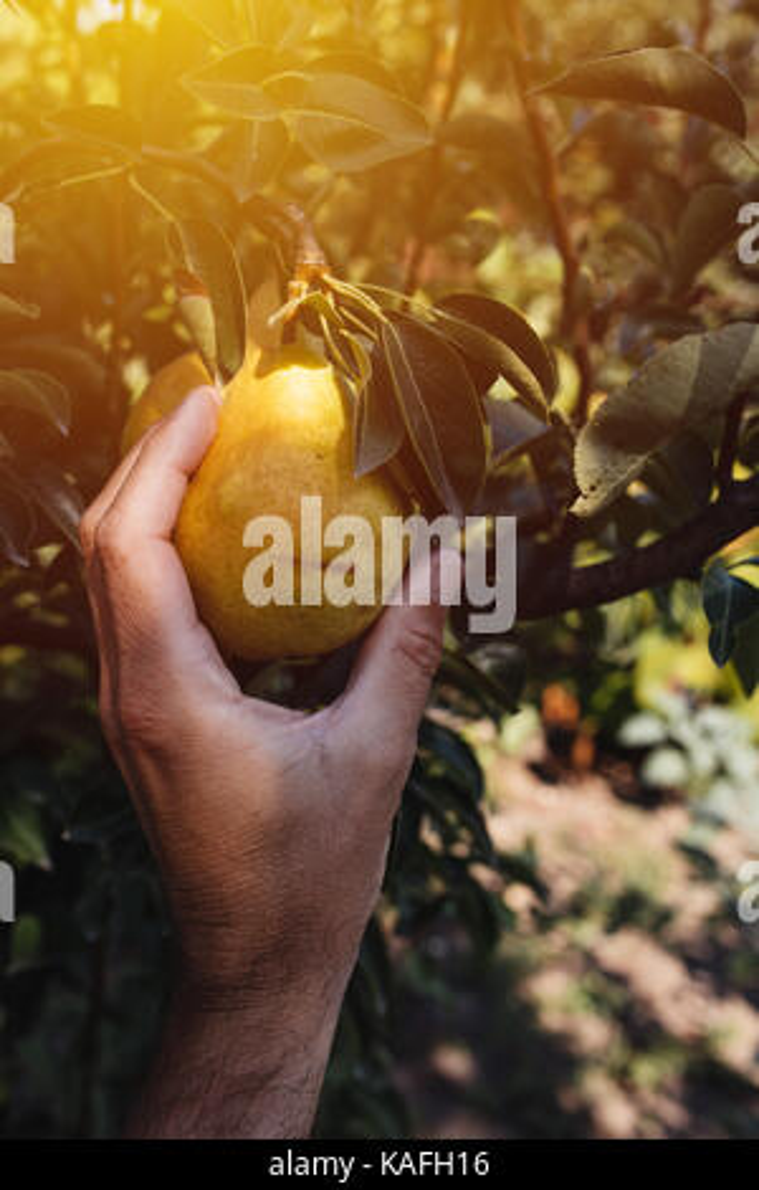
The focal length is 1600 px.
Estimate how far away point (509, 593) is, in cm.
57.0
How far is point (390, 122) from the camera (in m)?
0.49
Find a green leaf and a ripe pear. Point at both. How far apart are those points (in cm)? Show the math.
Green leaf: pixel (659, 84), depth ≈ 47.6 cm
Ripe pear: pixel (274, 482), depth ≈ 47.8 cm
Offset in the image plane ≈ 16.4 cm
Depth offset = 47.8 − 47.6 = 0.2 cm
Distance = √(offset in the image plane² + depth offset²) = √(16.4² + 0.2²) = 16.4 cm
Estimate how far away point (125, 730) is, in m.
0.50
